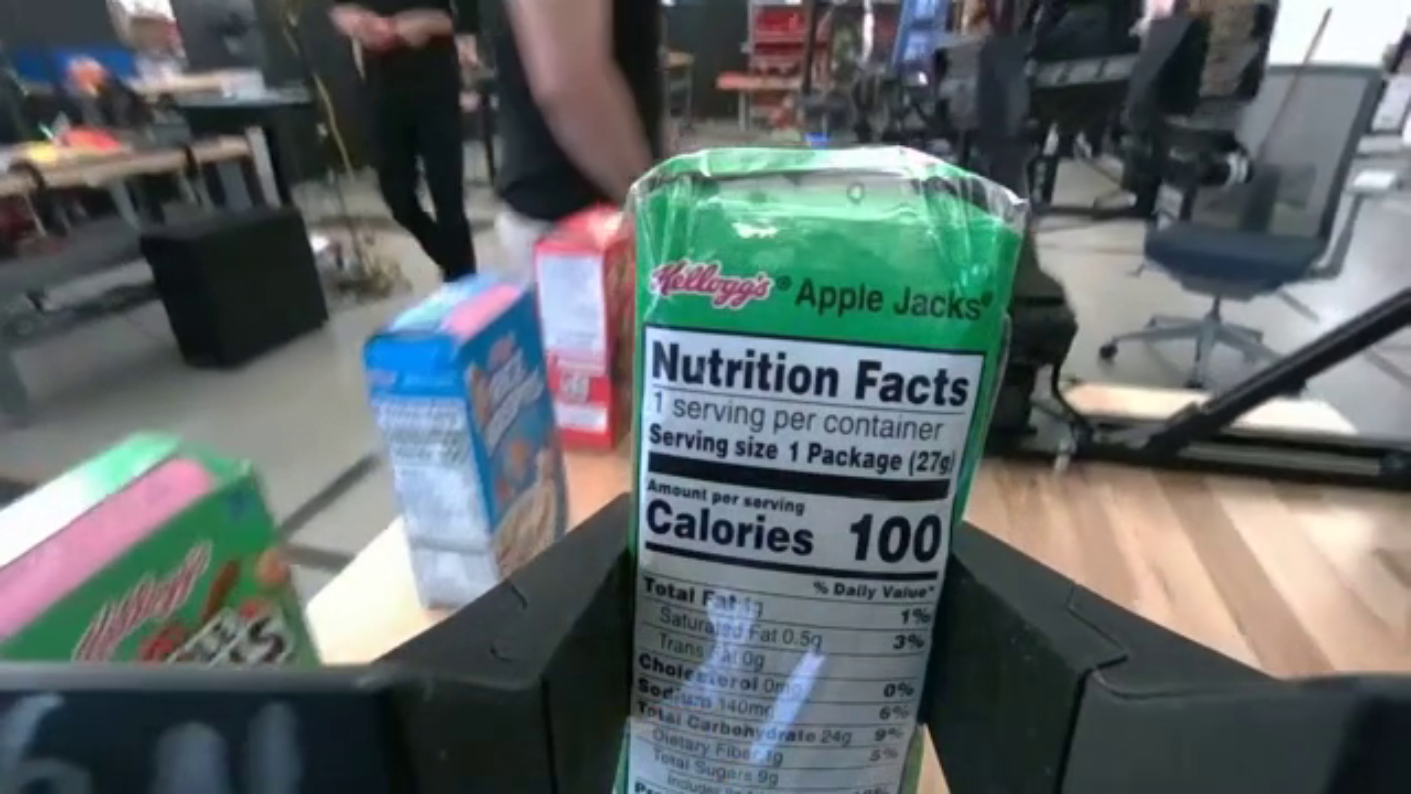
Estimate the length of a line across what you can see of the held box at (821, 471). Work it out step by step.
Physical span ≈ 3.8 cm
Opposite edges: (636, 468), (973, 474)
Span in the image = √((973 - 636)² + (474 - 468)²) = 337 px
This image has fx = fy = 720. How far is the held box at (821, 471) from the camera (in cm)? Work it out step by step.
Distance from the camera = focal length · physical span / span in the image = 720 · 3.8 / 337 = 8.1 cm
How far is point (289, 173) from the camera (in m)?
4.04
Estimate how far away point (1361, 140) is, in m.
2.58
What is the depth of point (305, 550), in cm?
195.3
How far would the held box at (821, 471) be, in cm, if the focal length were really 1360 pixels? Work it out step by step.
Distance from the camera = focal length · physical span / span in the image = 1360 · 3.8 / 337 = 15.3 cm
